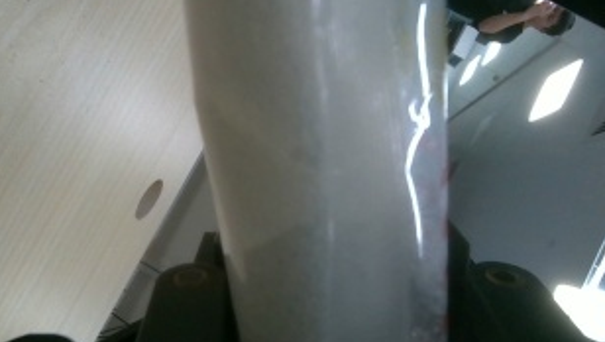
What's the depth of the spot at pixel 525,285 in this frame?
0.07 m

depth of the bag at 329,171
0.06 m

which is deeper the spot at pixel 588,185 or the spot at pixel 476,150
the spot at pixel 476,150

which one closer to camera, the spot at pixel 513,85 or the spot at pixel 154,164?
the spot at pixel 154,164

